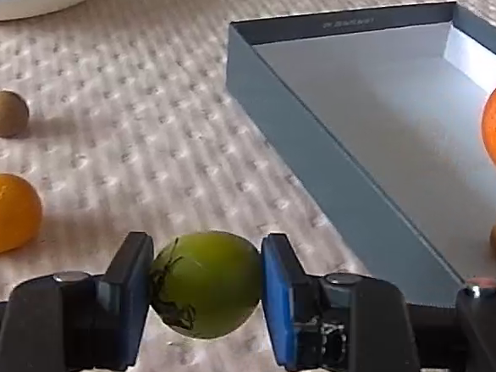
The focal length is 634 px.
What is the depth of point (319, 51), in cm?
38.0
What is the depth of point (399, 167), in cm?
31.2
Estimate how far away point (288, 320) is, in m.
0.103
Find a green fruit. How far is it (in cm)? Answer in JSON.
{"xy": [207, 284], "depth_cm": 12.9}
